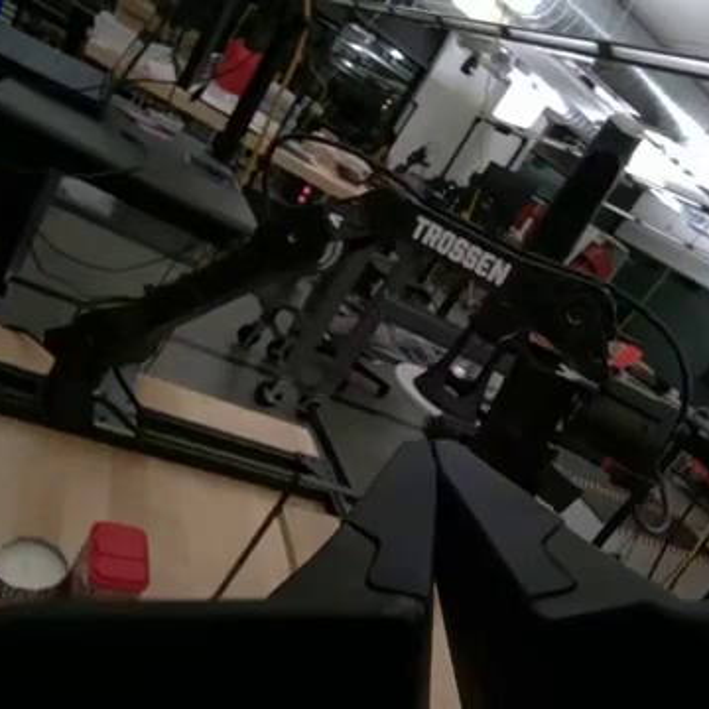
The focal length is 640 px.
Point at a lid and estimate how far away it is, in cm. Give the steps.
Location: (117, 574)
Endpoints: (89, 571), (145, 577)
Apparent size = sqrt((145 - 89)^2 + (577 - 571)^2) = 56 px
Actual size: about 4.2 cm
Depth = focal length * actual size / apparent size = 640 * 4.2 / 56 = 48.0 cm
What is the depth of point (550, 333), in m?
0.511
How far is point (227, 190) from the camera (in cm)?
130.1
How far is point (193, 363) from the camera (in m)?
2.813
